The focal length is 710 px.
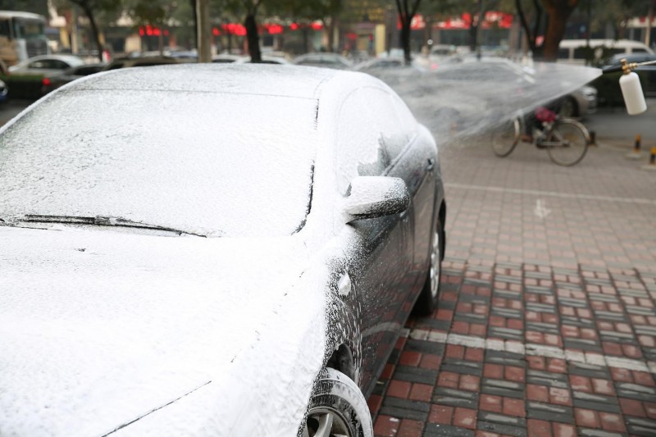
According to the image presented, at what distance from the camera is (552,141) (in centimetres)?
1195

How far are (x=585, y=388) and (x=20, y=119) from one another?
130 inches

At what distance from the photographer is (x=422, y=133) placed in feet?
16.9

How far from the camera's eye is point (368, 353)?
2939 mm

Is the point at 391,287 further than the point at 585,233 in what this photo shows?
No

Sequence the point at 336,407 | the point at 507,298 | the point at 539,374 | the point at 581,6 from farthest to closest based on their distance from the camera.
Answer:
1. the point at 581,6
2. the point at 507,298
3. the point at 539,374
4. the point at 336,407

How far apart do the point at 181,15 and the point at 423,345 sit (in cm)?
5242

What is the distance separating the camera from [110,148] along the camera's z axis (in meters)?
3.07

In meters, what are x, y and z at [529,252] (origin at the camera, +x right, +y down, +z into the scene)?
(1.87, 0.32, 6.64)

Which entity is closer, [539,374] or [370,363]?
[370,363]

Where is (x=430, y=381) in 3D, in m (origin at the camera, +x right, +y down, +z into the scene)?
(0.57, 0.92, 4.00)

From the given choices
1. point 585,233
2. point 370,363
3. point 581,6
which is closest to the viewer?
point 370,363

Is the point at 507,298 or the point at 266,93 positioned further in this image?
the point at 507,298

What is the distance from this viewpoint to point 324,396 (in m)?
2.33

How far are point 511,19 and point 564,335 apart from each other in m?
49.5

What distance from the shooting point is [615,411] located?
12.3ft

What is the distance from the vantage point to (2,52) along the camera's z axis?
32.9 m

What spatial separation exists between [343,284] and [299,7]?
72.3 ft

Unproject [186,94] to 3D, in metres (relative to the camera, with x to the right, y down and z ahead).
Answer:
(-0.66, -0.58, 3.32)

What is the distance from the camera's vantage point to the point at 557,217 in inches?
319

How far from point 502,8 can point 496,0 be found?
223 centimetres

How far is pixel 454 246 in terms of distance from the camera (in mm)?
6859

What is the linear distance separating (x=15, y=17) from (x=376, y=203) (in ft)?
117
